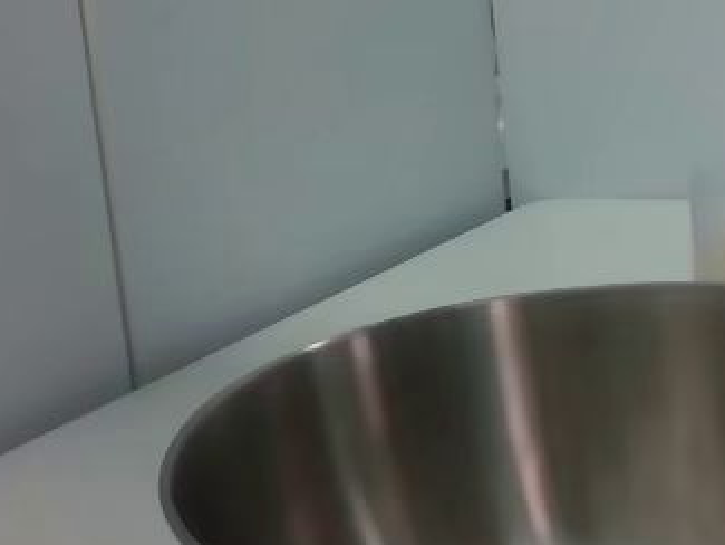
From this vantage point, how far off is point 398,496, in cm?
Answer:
Approximately 40.4 centimeters.
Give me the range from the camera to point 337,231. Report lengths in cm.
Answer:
Approximately 81.0 centimeters.
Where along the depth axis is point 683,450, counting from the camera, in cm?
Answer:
Approximately 41.4 centimeters.
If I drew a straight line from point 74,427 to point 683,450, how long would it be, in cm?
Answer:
Approximately 30.7 centimeters.
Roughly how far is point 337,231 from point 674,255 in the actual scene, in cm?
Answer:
Approximately 19.3 centimeters.
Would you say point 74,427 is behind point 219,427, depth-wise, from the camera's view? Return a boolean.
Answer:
True
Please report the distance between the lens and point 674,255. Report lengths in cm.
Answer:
Approximately 78.3 centimeters.
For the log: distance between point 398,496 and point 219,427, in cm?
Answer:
Approximately 7.3 centimeters.
